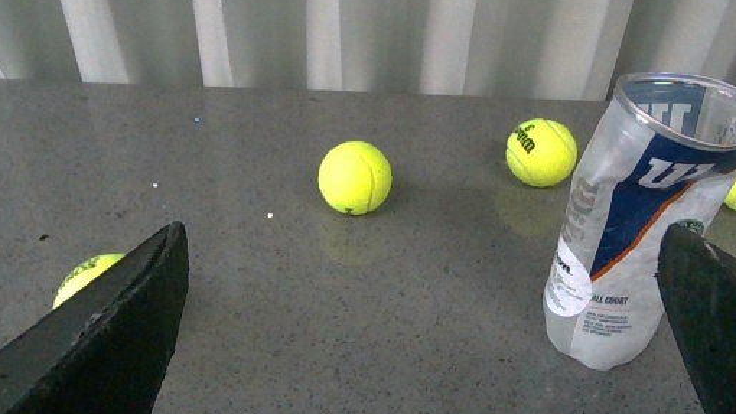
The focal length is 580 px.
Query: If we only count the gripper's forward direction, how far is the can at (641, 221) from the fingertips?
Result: around 188mm
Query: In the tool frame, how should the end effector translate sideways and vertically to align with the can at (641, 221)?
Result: right: 154mm / down: 149mm
